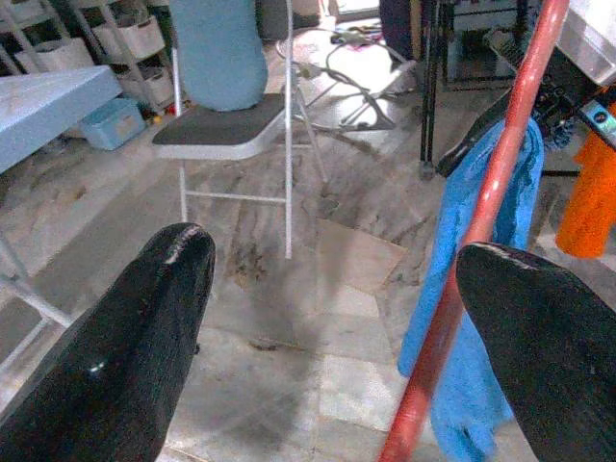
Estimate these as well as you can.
In terms of distance to the camera, which is greater: the spot at <374, 431> or the spot at <350, 268>?
The more distant is the spot at <350, 268>.
In terms of distance to the camera, which is greater: the spot at <120, 302> or the spot at <319, 295>?
The more distant is the spot at <319, 295>.
In terms of distance to the camera, which is greater: the spot at <334, 256> or the spot at <170, 407>?
The more distant is the spot at <334, 256>.
Estimate how far the spot at <297, 279> lies from the spot at <120, 302> in the physical scene.
About 108.1 centimeters apart.
I need to know if the spot at <297, 279> is closer than 60 centimeters to the camera.
no
